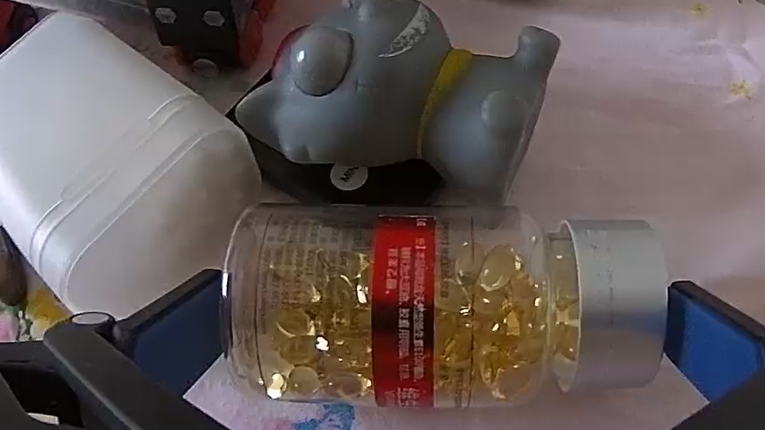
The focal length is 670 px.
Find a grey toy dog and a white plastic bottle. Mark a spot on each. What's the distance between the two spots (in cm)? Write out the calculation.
Grey toy dog: pixel (369, 87), depth ≈ 15.6 cm
White plastic bottle: pixel (109, 173), depth ≈ 14.5 cm
Gap in the image plane ≈ 6.5 cm
Depth gap = 15.6 − 14.5 = 1.1 cm
Distance = √(gap in the image plane² + depth gap²) = √(6.5² + 1.1²) = 6.6 cm
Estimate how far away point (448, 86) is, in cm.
16.3
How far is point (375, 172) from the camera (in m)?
0.18
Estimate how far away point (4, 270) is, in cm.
16.3
